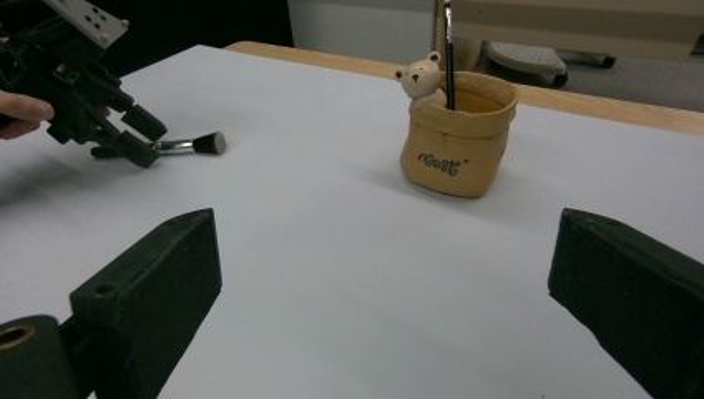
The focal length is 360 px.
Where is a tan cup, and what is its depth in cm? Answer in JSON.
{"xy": [455, 142], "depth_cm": 25.7}
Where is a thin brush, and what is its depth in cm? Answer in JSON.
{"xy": [206, 145], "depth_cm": 36.6}
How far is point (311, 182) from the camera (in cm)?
32.4
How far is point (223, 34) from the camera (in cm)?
149.1
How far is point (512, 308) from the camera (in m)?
0.215
